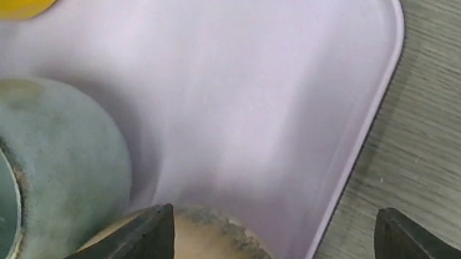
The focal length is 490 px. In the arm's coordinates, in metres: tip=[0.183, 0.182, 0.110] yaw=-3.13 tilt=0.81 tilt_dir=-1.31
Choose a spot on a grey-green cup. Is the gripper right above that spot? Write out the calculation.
Grey-green cup: at (10, 171)
Where the gripper would land: (325, 175)
Gap right in the image ≈ -0.107 m
Gap up in the image ≈ 0.010 m
Image right, in the arm's axes = (cos(yaw), sin(yaw)) = (cos(-3.13), sin(-3.13)) = (-1.000, -0.012)
Image up, in the arm's axes = (-sin(yaw), cos(yaw)) = (0.012, -1.000)
Move = gap right · image right + gap up · image up = -0.107 · (-1.000, -0.012) + 0.010 · (0.012, -1.000) = (0.107, -0.009) m
Goal = tip + move = (0.183, 0.182) + (0.107, -0.009) = (0.290, 0.173) m
Length of the move = √(0.107² + (-0.009)²) = 0.107 m
Lined up (within 0.02 m)? 0.107 ≥ 0.02, so no
